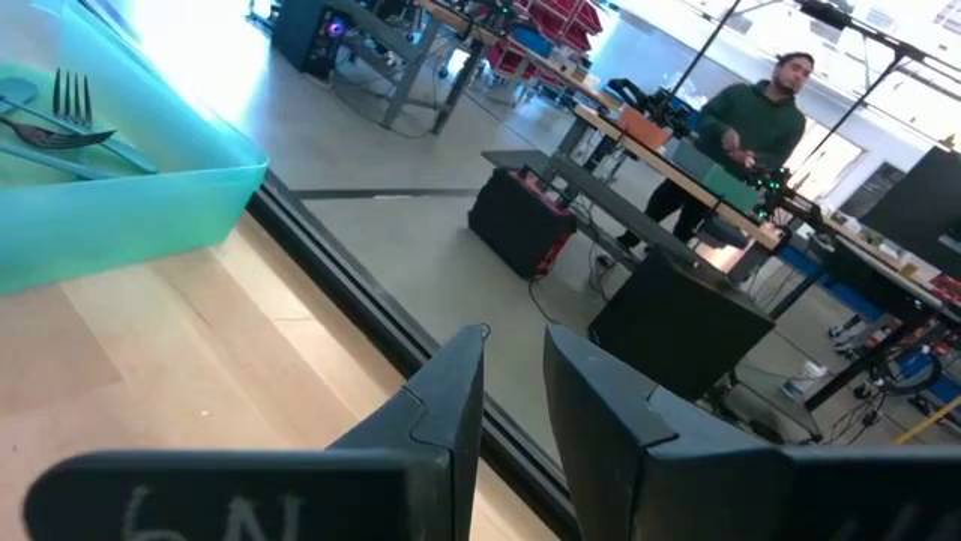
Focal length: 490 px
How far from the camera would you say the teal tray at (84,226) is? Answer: roughly 0.240 meters
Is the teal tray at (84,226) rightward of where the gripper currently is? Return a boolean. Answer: false
